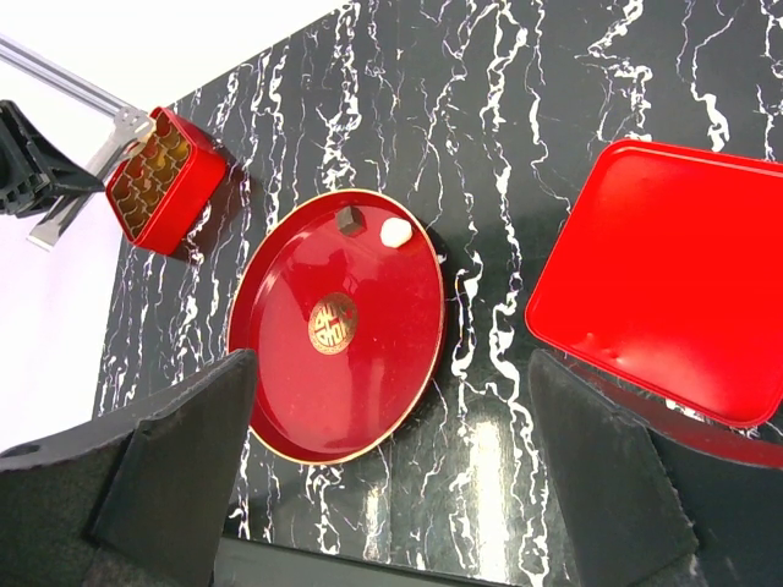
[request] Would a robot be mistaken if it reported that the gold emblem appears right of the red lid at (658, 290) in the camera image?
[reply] Yes
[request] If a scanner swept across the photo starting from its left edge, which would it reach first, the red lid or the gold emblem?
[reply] The gold emblem
